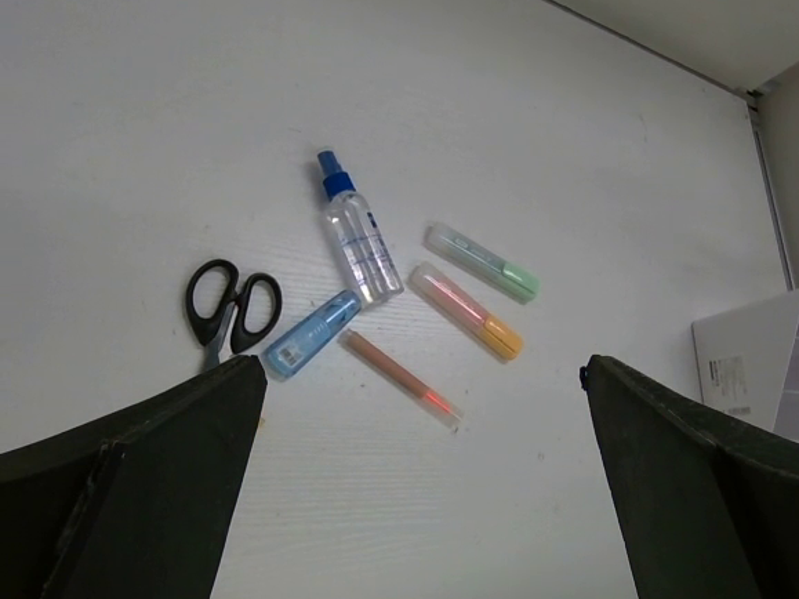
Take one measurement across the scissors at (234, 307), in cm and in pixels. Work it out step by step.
Physical size ~ 6.5 cm
Edges: (188, 321), (282, 294)
Size in the image = sqrt((282 - 188)**2 + (321 - 294)**2) = 98 px
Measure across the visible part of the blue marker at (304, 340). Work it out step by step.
Physical size ~ 8.5 cm
Edges: (272, 368), (358, 296)
Size in the image = sqrt((358 - 272)**2 + (368 - 296)**2) = 112 px
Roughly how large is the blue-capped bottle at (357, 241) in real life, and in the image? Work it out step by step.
Physical size ~ 12.6 cm
Edges: (320, 154), (383, 301)
Size in the image = sqrt((383 - 320)**2 + (301 - 154)**2) = 160 px
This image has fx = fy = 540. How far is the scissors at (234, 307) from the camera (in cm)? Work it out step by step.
Distance from the camera = focal length * physical size / size in the image = 540 * 6.5 / 98 = 35.8 cm
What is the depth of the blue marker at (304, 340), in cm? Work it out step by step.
Distance from the camera = focal length * physical size / size in the image = 540 * 8.5 / 112 = 41.0 cm
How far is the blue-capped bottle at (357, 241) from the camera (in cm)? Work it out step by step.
Distance from the camera = focal length * physical size / size in the image = 540 * 12.6 / 160 = 42.5 cm
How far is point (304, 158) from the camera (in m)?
0.44
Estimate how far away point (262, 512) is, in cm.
35.5
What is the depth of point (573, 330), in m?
0.53
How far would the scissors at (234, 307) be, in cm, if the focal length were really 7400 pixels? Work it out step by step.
Distance from the camera = focal length * physical size / size in the image = 7400 * 6.5 / 98 = 490.8 cm
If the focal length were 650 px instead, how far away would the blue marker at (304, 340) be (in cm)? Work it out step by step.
Distance from the camera = focal length * physical size / size in the image = 650 * 8.5 / 112 = 49.3 cm
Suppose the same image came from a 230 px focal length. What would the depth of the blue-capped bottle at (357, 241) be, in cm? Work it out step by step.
Distance from the camera = focal length * physical size / size in the image = 230 * 12.6 / 160 = 18.1 cm
